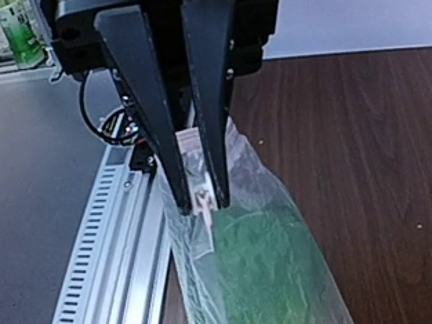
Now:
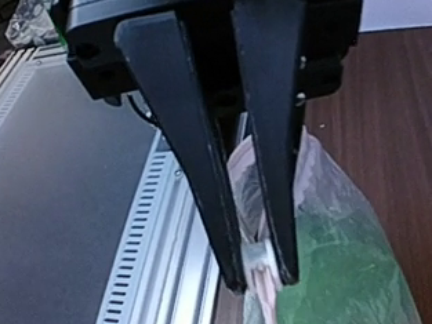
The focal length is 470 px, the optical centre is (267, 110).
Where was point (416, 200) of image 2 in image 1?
[347, 208]
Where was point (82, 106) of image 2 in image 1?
[34, 123]
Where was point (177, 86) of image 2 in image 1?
moved
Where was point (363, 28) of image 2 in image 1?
[301, 52]
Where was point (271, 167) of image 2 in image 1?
moved
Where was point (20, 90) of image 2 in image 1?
out of view
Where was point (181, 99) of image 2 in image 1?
moved
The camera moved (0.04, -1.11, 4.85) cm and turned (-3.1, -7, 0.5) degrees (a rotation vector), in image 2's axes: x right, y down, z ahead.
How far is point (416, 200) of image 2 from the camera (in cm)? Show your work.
Match in image 1: (347, 208)
Lens distortion: too large to triangulate
Estimated depth: about 48.2 cm
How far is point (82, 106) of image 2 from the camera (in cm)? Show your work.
Match in image 1: (34, 123)
Lens distortion: too large to triangulate
Estimated depth: about 72.7 cm
